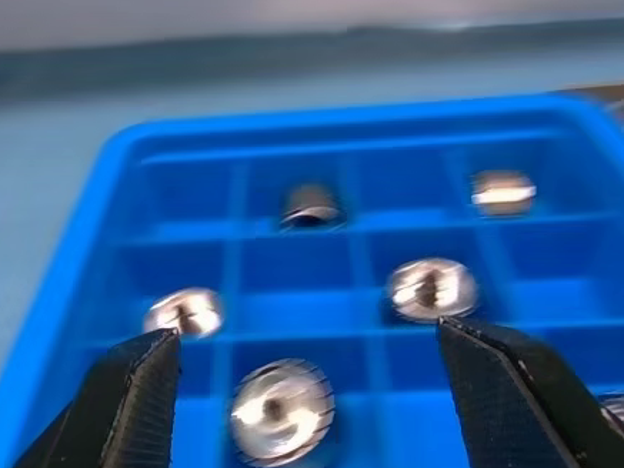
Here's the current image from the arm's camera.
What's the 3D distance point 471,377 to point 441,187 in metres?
0.210m.
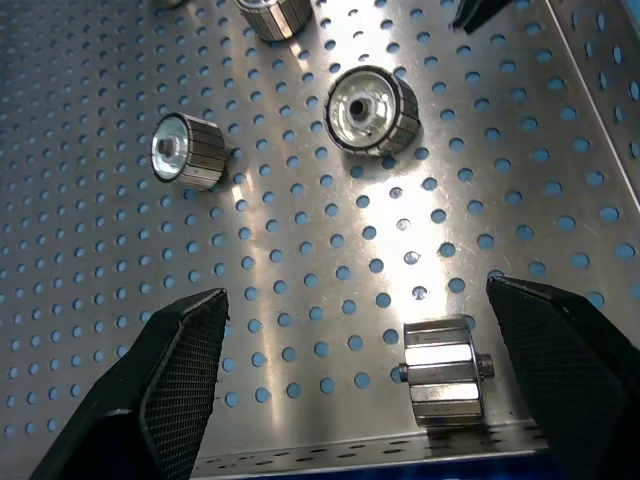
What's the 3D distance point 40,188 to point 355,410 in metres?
0.251m.
